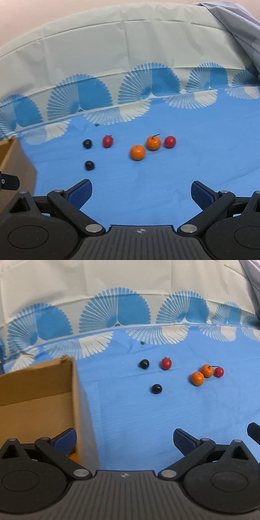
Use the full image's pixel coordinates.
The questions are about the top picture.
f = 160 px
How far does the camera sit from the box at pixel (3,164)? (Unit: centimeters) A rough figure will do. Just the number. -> 24
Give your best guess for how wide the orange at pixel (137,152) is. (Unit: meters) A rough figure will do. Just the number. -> 0.04
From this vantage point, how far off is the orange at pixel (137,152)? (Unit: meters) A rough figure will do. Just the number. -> 0.38
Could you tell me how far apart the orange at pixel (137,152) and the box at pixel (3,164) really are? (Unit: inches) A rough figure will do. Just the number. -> 12
